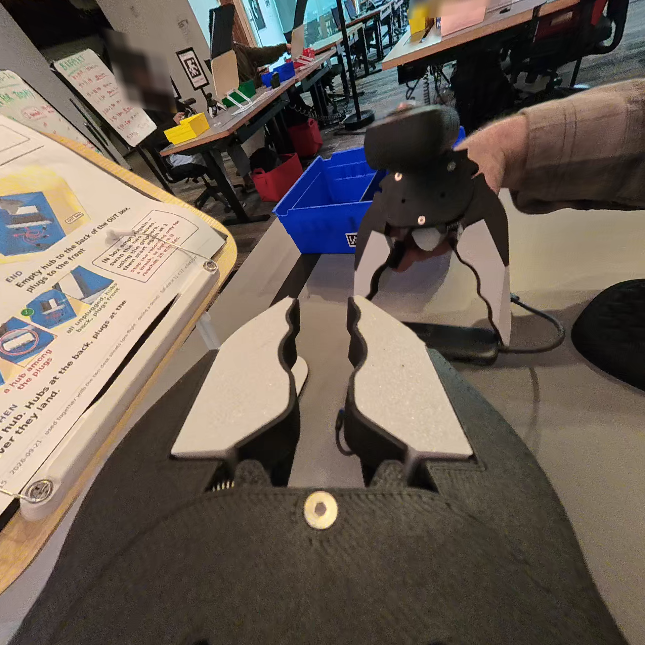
In camera coordinates, the spot at [545, 186] has a depth of 25.9 cm.
The segment joining the hub seen at [454, 340] and the blue divided bin seen at [324, 209] has a length of 29.7 cm.
Comparing how far the blue divided bin seen at [324, 209] and the instruction board seen at [104, 279] are from the camera, the farther is the blue divided bin.
Along the camera's viewing axis, the spot at [242, 158] is 267.9 cm out.
The hub seen at [454, 340] appears at a camera distance of 22.7 cm.
The spot at [302, 205] is at a depth of 54.3 cm.
Between the spot at [481, 104] and the spot at [190, 355], the one that lies farther from the camera is the spot at [481, 104].
As far as I can tell, the spot at [21, 527] is 15.4 cm from the camera.
